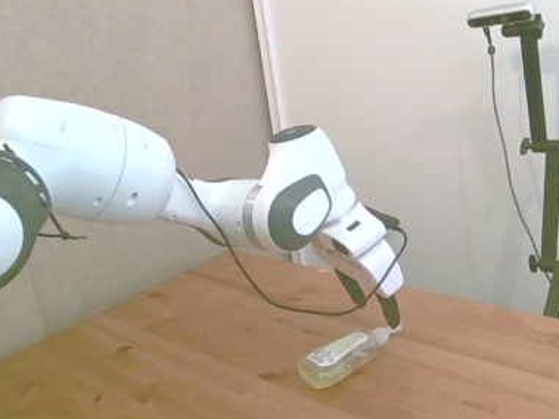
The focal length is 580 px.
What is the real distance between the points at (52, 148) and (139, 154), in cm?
7.9
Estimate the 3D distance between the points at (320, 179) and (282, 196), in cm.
6.4
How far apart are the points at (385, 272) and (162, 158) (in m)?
0.360
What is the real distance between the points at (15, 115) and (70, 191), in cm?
7.8
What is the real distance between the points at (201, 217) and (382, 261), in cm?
25.1
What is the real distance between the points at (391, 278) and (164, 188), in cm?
35.9
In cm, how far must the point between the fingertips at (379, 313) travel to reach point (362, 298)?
4.2
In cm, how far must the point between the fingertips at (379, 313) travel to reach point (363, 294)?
4.4
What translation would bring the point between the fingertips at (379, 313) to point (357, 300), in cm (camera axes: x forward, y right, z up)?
2.2, -3.4, 1.7
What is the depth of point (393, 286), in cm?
80.6
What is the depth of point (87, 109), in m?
0.546
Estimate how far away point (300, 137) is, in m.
0.759
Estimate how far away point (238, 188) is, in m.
0.777
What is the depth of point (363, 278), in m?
0.846
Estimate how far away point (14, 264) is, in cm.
43.8
